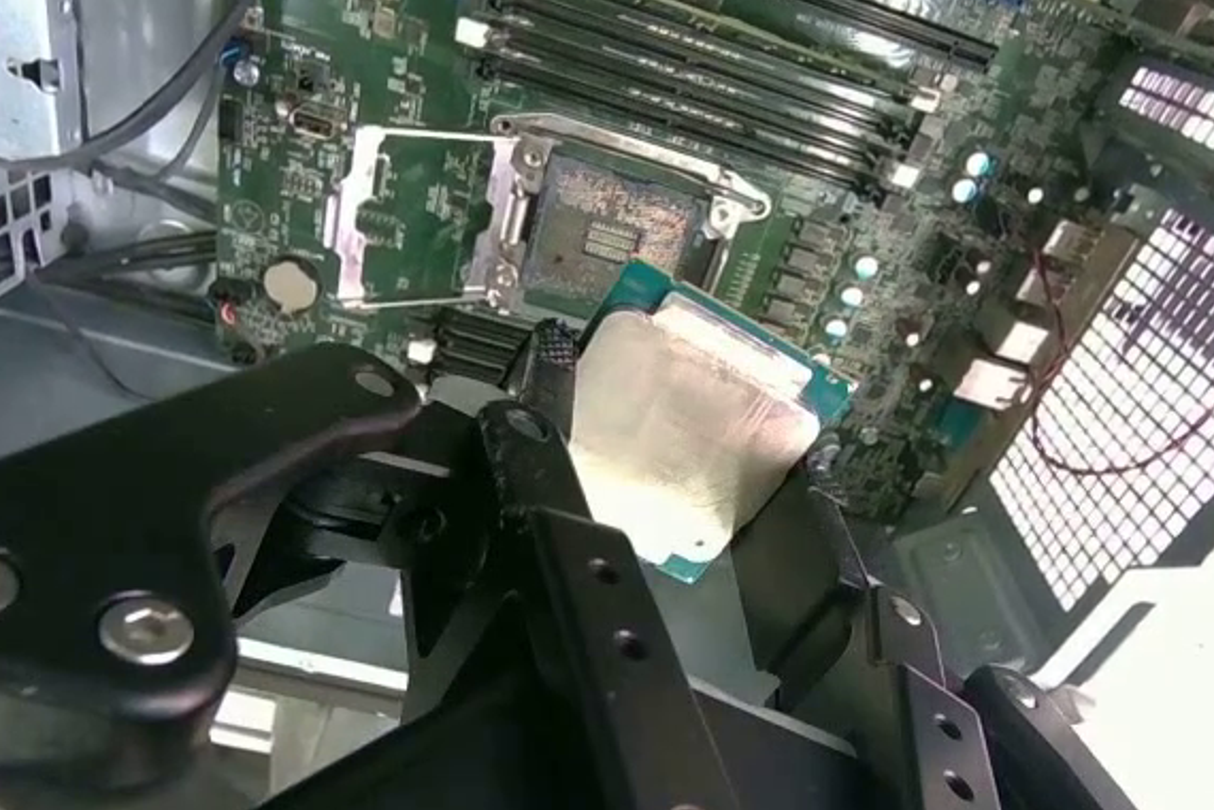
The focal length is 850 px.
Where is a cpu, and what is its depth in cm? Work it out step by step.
Location: (684, 435)
Opposite edges: (578, 359), (774, 491)
Apparent span = √((774 − 578)² + (491 − 359)²) = 236 px
Actual span ≈ 4.3 cm
Distance = focal length × actual span / apparent span = 850 × 4.3 / 236 = 15.5 cm
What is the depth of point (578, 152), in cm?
29.3
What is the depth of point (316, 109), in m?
0.288
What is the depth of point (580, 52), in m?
0.274
